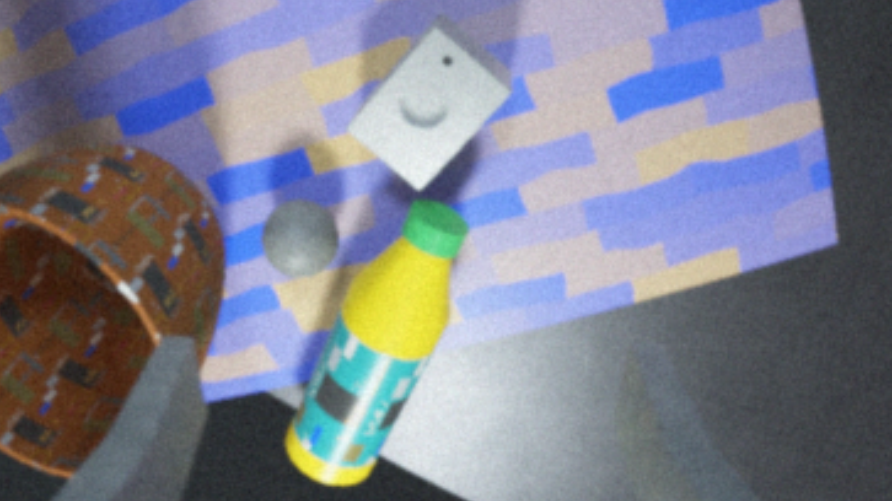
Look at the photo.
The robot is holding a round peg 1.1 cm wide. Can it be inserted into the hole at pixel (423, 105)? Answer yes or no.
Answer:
yes
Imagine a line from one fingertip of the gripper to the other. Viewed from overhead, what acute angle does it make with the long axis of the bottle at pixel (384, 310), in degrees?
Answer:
approximately 69°
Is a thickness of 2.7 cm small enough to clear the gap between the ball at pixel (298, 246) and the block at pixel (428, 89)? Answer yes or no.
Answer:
yes
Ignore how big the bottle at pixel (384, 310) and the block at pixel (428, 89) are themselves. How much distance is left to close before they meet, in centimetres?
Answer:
approximately 1.3 cm
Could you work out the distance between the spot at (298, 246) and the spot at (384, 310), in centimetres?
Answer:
approximately 5.1 cm
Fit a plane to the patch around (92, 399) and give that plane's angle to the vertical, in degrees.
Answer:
approximately 6°
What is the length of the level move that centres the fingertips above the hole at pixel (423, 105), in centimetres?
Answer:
approximately 2.1 cm
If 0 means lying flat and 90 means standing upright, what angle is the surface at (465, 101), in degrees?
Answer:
approximately 0°
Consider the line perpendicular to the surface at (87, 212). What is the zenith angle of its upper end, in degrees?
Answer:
approximately 89°
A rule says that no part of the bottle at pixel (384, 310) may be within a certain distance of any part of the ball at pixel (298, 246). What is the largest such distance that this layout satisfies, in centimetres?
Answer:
approximately 1.4 cm
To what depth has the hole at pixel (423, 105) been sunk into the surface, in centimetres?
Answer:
approximately 0.4 cm
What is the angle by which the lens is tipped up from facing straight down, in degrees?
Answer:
approximately 28°
